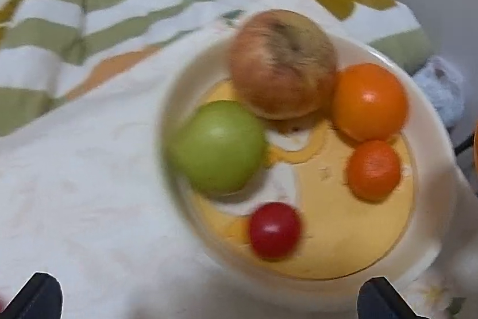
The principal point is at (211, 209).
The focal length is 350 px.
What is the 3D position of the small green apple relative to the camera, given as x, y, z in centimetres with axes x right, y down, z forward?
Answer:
(0.4, -1.3, 17.6)
